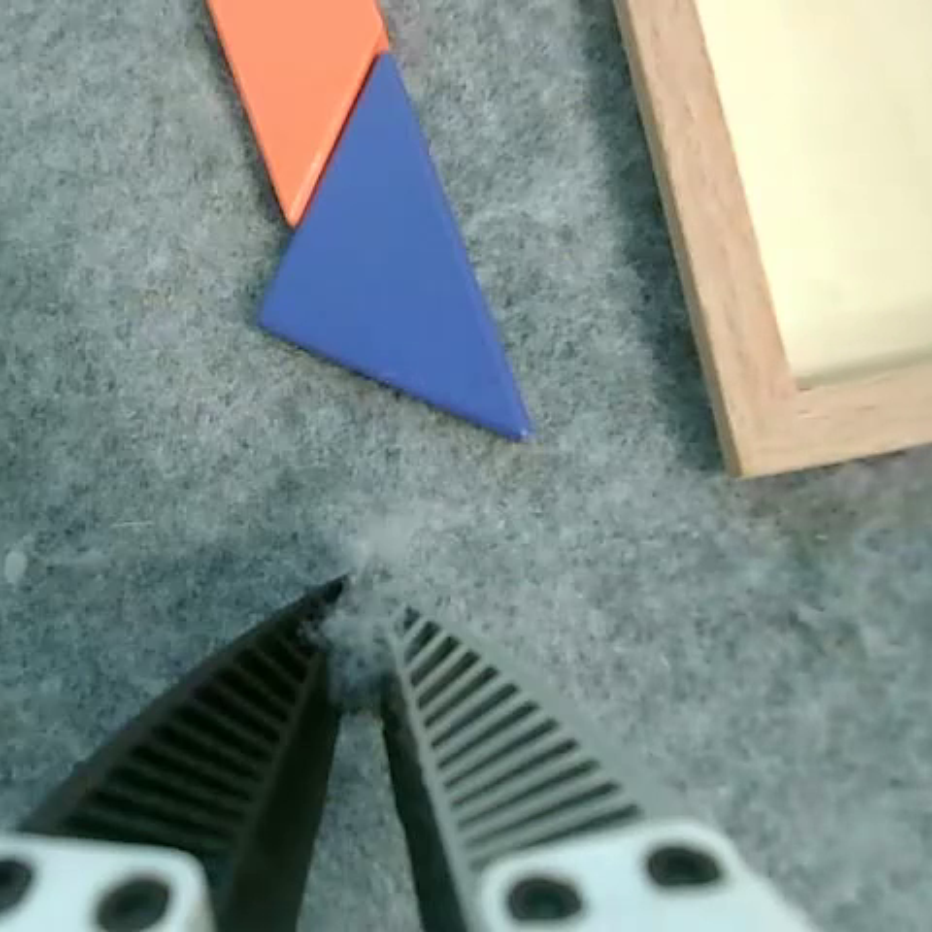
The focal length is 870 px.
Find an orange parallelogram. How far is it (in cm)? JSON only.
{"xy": [299, 57], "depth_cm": 14.5}
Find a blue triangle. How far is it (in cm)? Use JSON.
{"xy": [377, 292], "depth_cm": 13.7}
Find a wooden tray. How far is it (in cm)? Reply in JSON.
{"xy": [830, 134], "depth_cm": 13.3}
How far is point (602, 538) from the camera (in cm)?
13.4
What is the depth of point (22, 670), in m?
0.152
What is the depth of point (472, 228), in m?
0.145
